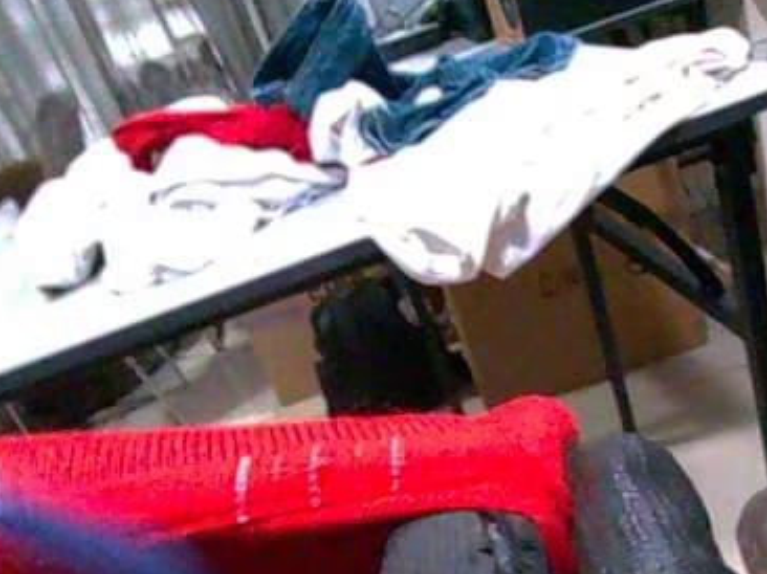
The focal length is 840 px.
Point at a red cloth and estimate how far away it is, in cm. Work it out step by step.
Position in the image: (263, 128)
Edges: (116, 142), (306, 130)
Size in pixels = sqrt((306 - 116)**2 + (142 - 130)**2) = 190 px
True size ~ 18.7 cm
Depth = focal length * true size / size in pixels = 840 * 18.7 / 190 = 82.7 cm
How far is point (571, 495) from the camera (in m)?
0.080
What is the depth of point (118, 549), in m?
0.078
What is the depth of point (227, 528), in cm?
7.9
